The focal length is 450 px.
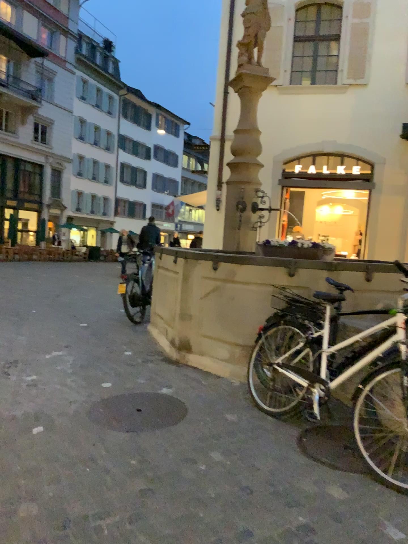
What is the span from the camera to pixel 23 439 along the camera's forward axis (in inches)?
109

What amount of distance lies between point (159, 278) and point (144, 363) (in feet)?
3.04

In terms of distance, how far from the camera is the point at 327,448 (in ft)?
8.97

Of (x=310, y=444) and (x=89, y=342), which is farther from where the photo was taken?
(x=89, y=342)

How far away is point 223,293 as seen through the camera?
4.16 m

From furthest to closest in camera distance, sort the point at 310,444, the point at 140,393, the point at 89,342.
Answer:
the point at 89,342
the point at 140,393
the point at 310,444

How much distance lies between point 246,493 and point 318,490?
372 millimetres

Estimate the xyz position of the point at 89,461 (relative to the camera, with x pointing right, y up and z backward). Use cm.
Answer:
(-63, -109, -251)

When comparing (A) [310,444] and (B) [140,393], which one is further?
(B) [140,393]

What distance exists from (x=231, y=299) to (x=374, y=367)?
156 centimetres

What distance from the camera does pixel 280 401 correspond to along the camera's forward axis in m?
3.30

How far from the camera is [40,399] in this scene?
3.38 metres

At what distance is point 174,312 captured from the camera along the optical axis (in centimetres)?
454

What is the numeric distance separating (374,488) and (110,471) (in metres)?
1.38

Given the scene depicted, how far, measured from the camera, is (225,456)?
2607mm

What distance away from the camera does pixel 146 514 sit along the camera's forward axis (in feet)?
6.80

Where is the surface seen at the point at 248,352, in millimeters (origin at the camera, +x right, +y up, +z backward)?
(398, -759, -3953)

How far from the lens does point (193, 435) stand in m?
2.86

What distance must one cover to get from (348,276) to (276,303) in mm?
700

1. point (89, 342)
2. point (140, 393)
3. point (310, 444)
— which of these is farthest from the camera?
point (89, 342)

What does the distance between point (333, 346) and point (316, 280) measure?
99 centimetres

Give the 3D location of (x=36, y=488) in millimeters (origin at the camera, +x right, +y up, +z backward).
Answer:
(-834, -1112, -2254)
